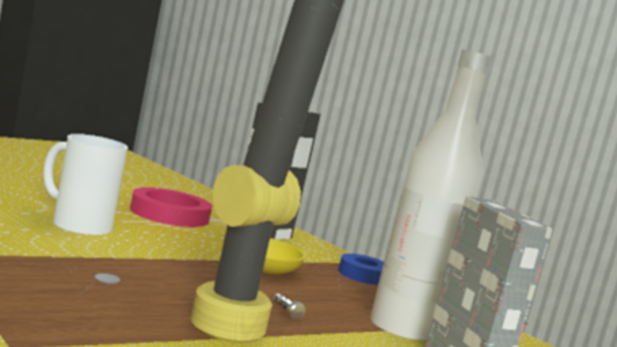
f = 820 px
Question: Compare the point at [392, 247] with the box located at [486, 296]: which one is closer to the camera?
Answer: box located at [486, 296]

Question: How far does the camera sit from the point at [446, 217], in centimetres? Just the number.
Answer: 83.2

Question: Along the viewing direction, how far away is the bottle located at [431, 208], in centimetres? Just the number.
Answer: 83.2

Question: Camera distance of the mug located at [86, 183], in centimetres? Just the number.
Answer: 95.0

Question: camera distance: the point at [128, 174] less than the point at [411, 244]? True or false?
Answer: False

Question: What is the true 3D distance from the mug located at [86, 183] to the bottle located at [431, 208], in centimetres? Just the number.
Answer: 39.9

